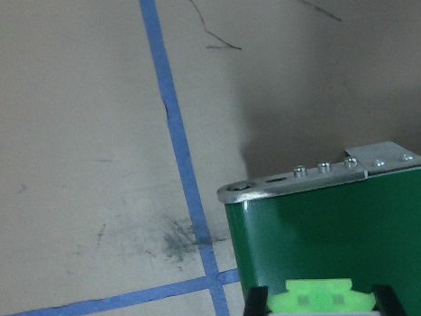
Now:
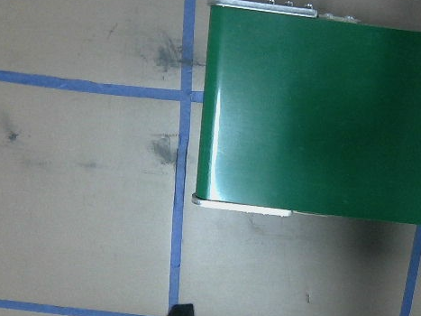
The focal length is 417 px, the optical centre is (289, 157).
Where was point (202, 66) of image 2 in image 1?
[224, 241]
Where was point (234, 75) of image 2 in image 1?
[282, 277]
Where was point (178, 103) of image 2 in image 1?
[207, 291]
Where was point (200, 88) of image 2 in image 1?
[230, 267]
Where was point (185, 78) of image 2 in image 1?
[207, 260]
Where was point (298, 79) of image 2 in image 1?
[365, 256]
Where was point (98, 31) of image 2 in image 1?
[85, 239]
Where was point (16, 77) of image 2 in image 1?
out of view
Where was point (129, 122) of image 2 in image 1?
out of view
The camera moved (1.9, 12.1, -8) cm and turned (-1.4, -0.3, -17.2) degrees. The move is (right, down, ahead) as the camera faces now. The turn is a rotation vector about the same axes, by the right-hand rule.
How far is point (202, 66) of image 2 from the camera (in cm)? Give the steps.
In image 1: (224, 241)
Lens distortion: small
Without the rotation = (224, 241) rotated by (1.4, 0.3, 17.2) degrees = (206, 208)
Shift in y = 208 − 66 = 142 px
Pixels from centre = 208 − 157 = 51 px
Depth = (focal length × move down − pixels from centre × move ahead) / shift = (417 × 12.1 − 51 × (-8)) / 142 = (5045.7 − (-408)) / 142 = 5453.7 / 142 = 38.4 cm
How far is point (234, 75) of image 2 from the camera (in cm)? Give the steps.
In image 1: (282, 277)
Lens distortion: small
Without the rotation = (282, 277) rotated by (1.4, 0.3, 17.2) degrees = (251, 259)
Shift in y = 259 − 75 = 184 px
Pixels from centre = 259 − 157 = 102 px
Depth = (focal length × move down − pixels from centre × move ahead) / shift = (417 × 12.1 − 102 × (-8)) / 184 = (5045.7 − (-816)) / 184 = 5861.7 / 184 = 31.9 cm
